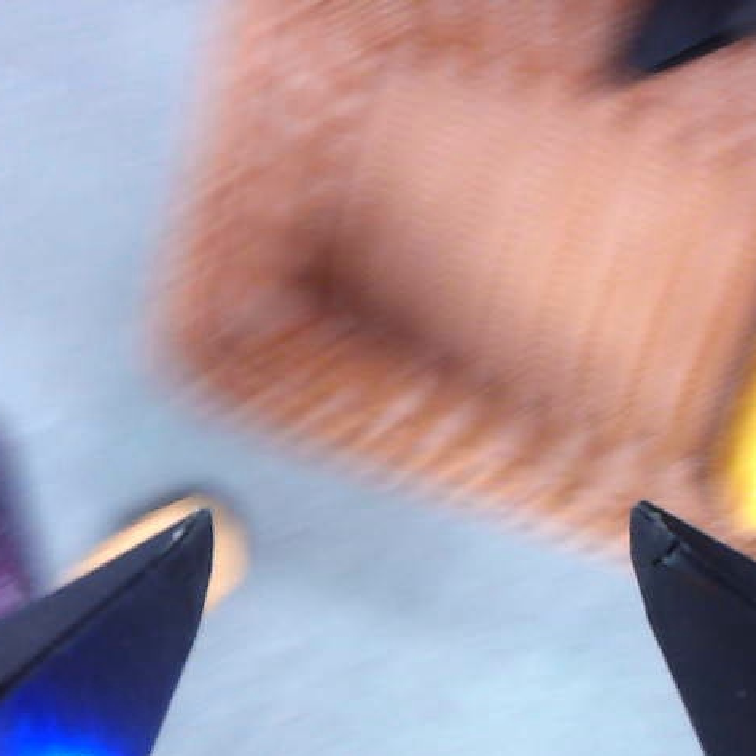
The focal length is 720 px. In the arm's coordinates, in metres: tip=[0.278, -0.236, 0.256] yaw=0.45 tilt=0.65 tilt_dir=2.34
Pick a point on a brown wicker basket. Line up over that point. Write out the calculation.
Brown wicker basket: at (481, 255)
Spot straight below the gripper: (536, 554)
Error right in the picture ~ -0.014 m
Error up in the picture ~ 0.132 m
Picture right, in the arm's axes = (cos(yaw), sin(yaw)) = (cos(0.45), sin(0.45)) = (0.900, 0.435)
Picture up, in the arm's axes = (-sin(yaw), cos(yaw)) = (-0.435, 0.900)
Move = error right * picture right + error up * picture up = -0.014 * (0.900, 0.435) + 0.132 * (-0.435, 0.900) = (-0.070, 0.113) m
Goal = tip + move = (0.278, -0.236) + (-0.070, 0.113) = (0.208, -0.123) m
Length of the move = sqrt((-0.070)**2 + 0.113**2) = 0.133 m
Already lined up (within 0.02 m)? 0.133 >= 0.02, so no
